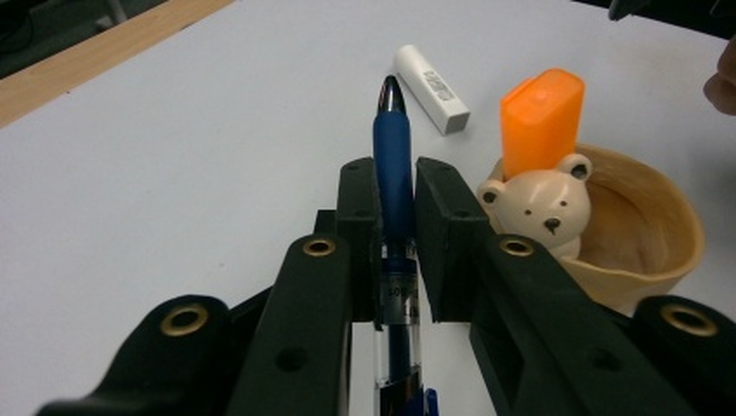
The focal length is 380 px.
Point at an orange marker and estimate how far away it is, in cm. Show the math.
Location: (542, 104)
Opposite edges: (503, 125), (577, 123)
Size in the image = sqrt((577 - 503)**2 + (125 - 123)**2) = 74 px
True size ~ 2.4 cm
Distance = focal length * true size / size in the image = 380 * 2.4 / 74 = 12.3 cm
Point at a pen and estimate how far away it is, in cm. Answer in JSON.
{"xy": [400, 394], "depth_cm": 8.1}
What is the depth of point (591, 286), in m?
0.13
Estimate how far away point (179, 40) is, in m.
0.35
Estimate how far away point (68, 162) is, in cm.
25.3
